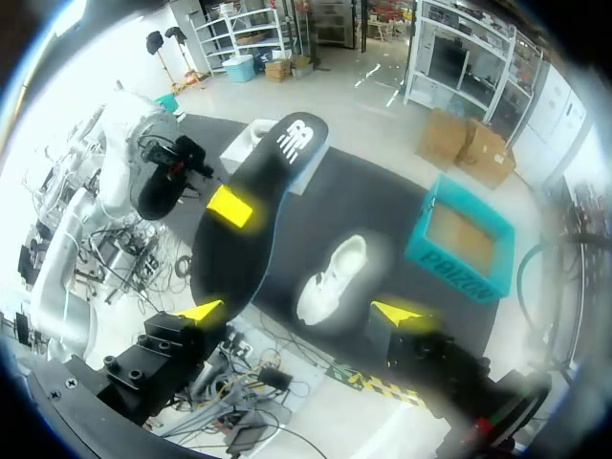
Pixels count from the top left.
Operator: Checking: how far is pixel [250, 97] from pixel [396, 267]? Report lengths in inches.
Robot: It's about 125.2 inches.
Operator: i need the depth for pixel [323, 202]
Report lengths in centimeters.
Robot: Estimated at 72.9 centimeters.
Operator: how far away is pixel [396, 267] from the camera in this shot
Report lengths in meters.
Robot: It's roughly 0.598 meters from the lens.
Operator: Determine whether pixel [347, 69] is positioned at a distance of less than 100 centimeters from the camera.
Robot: no
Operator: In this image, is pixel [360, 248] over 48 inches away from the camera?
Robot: no
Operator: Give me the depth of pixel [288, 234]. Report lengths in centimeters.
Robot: 69.2 centimeters from the camera.
